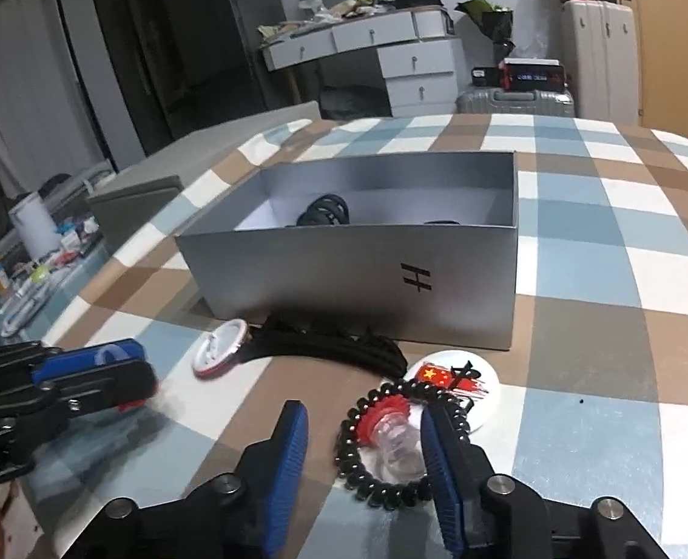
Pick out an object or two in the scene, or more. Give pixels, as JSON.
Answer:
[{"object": "black bead bracelet", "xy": [387, 494]}]

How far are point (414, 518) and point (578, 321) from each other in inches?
4.89

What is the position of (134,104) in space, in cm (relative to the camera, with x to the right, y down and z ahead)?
(-156.7, -134.3, 226.7)

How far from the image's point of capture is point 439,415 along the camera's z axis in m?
0.104

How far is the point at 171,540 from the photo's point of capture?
2.32 inches

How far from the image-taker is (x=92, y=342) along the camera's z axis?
0.260 meters

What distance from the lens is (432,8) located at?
52.09 inches

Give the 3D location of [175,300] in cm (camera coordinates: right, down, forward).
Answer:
(-13.3, 1.4, 27.5)

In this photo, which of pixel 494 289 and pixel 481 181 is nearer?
pixel 494 289

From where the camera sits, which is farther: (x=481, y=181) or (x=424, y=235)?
(x=481, y=181)

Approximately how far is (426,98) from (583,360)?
5.593 feet

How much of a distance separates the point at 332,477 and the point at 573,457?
9.4 cm

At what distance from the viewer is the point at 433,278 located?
151 mm

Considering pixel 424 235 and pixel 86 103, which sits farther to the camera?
pixel 86 103

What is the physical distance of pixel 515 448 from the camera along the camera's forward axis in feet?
0.393

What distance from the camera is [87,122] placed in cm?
242.3

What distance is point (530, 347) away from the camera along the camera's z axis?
157 millimetres

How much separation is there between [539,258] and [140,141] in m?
3.044
